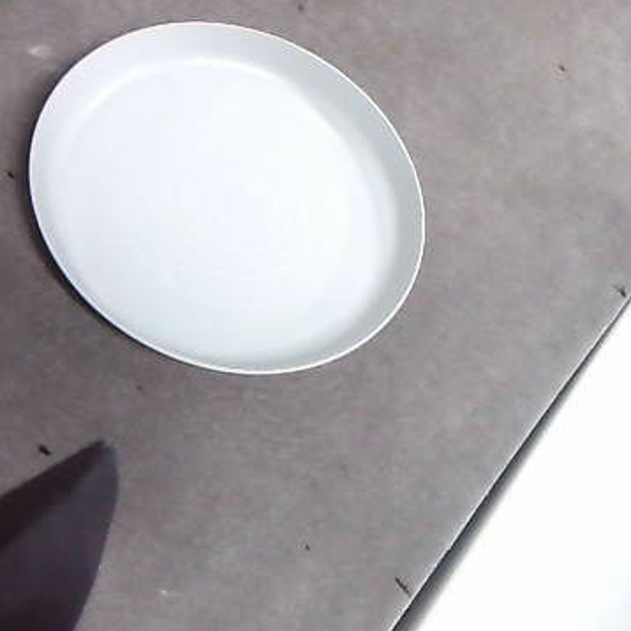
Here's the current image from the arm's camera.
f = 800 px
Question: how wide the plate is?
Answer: That'd be about 7.4 in.

